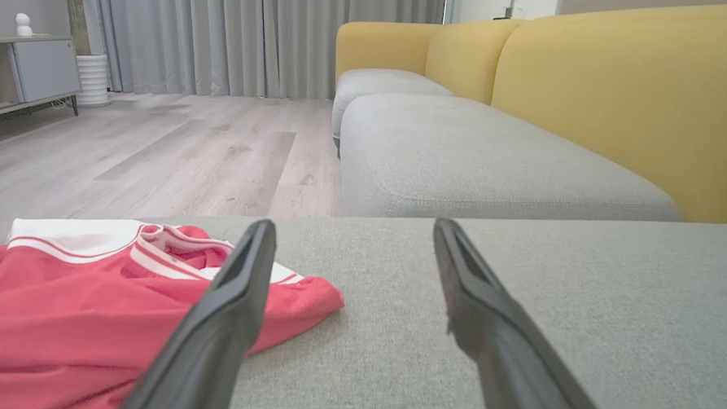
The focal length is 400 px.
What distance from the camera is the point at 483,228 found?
1.465 feet

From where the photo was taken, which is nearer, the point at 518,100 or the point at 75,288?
the point at 75,288

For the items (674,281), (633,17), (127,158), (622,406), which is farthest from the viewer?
(127,158)

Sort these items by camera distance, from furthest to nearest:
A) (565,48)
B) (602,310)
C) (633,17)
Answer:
1. (565,48)
2. (633,17)
3. (602,310)

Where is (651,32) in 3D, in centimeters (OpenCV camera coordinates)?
(63.1, -37.8, 86.5)

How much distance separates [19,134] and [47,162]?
633 millimetres

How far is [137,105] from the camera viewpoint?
291.4cm

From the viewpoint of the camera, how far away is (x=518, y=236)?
1.396 feet

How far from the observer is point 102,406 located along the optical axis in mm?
196

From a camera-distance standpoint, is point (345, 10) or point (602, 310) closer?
point (602, 310)

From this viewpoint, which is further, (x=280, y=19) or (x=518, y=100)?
(x=280, y=19)

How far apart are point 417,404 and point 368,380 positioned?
3.1 centimetres

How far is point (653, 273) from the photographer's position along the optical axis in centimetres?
36.3

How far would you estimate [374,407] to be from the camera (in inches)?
8.68

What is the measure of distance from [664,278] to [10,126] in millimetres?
2979

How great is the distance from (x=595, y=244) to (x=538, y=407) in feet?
1.349

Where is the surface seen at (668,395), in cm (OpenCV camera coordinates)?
(18.1, 11.4, 23.6)

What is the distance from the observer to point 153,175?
1584 millimetres

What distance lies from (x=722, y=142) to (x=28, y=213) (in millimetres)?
1785

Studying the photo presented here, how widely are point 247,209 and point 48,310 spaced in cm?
113.8

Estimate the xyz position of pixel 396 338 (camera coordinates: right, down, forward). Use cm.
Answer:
(2.2, 9.0, 26.9)

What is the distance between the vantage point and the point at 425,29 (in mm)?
2766

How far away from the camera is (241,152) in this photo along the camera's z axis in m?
1.952
